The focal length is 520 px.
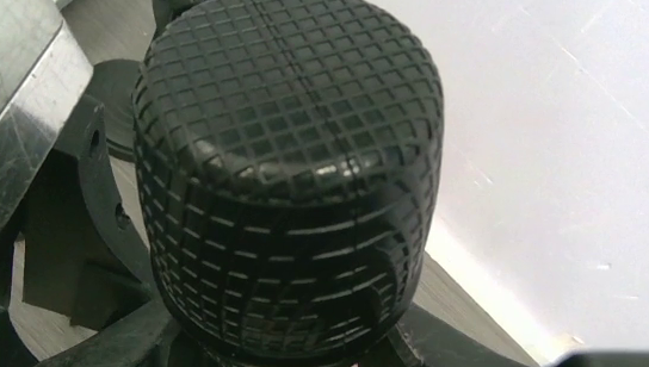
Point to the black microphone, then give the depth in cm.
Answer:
[288, 168], 6.4 cm

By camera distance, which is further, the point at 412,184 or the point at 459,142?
the point at 459,142

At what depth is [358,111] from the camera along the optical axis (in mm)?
70

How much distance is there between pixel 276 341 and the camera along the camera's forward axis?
0.08 m

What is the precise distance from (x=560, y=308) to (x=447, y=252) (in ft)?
0.44

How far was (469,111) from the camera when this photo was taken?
1.714ft

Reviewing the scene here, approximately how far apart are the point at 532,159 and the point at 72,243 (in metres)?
0.46

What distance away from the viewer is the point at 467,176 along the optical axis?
1.830 ft

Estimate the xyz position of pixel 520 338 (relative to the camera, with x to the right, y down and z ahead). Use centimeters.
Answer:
(22.2, 17.7, 58.6)

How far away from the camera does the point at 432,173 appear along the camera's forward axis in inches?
2.91

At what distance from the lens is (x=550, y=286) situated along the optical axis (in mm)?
565

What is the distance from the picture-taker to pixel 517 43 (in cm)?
47.2

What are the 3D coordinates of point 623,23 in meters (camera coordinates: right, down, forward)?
(0.235, -0.126, 0.424)

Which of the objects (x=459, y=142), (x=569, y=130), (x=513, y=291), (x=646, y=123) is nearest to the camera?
(x=646, y=123)

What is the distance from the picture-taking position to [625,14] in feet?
1.38

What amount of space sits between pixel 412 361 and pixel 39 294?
0.15 m

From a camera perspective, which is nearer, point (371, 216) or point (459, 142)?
point (371, 216)

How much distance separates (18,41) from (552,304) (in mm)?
604
